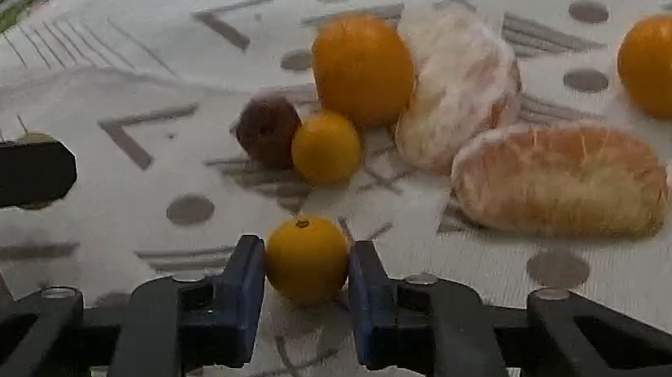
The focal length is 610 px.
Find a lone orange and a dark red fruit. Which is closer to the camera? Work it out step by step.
Lone orange: at (667, 67), depth ≈ 18.8 cm
Dark red fruit: at (266, 130), depth ≈ 21.8 cm
Comparison: 18.8 < 21.8
Answer: lone orange
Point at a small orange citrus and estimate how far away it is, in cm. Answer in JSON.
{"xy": [307, 259], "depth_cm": 13.7}
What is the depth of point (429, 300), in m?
0.096
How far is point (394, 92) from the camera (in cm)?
21.6
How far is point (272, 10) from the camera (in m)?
0.309
